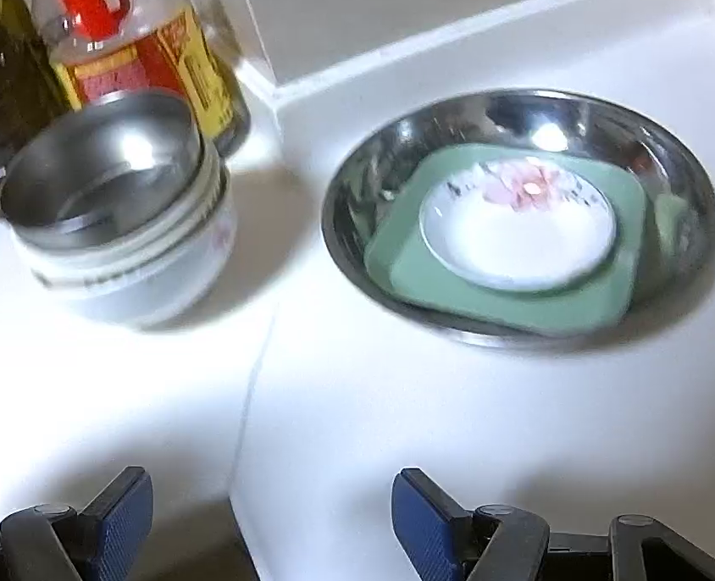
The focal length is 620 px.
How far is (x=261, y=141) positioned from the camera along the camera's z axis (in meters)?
0.47

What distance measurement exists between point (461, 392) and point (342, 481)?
0.07 metres

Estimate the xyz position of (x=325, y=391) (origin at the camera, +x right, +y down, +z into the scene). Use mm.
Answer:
(-15, 48, 298)

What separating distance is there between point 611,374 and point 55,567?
0.26 meters

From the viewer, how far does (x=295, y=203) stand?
0.41 meters

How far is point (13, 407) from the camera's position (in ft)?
1.08

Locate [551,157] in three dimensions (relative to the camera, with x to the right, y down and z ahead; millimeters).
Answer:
(117, -80, 365)

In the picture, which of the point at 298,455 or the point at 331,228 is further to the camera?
the point at 331,228

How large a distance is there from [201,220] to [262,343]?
7.2 cm

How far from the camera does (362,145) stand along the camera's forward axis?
0.38m

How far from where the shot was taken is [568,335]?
26.2 cm

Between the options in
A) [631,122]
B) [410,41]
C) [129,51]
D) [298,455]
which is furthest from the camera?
[410,41]

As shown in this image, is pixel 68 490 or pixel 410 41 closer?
pixel 68 490

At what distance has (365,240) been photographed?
1.110 feet

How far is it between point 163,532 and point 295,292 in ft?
0.48

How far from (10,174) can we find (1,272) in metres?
0.17

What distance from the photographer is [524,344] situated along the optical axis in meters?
0.27

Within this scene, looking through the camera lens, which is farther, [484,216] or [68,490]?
[484,216]

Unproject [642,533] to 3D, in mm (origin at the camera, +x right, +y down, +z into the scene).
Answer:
(44, 35, 84)

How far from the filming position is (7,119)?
437 mm

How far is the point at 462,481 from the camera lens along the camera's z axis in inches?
9.94

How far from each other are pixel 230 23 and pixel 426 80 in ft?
0.50

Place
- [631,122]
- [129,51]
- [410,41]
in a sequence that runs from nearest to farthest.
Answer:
[631,122] < [129,51] < [410,41]
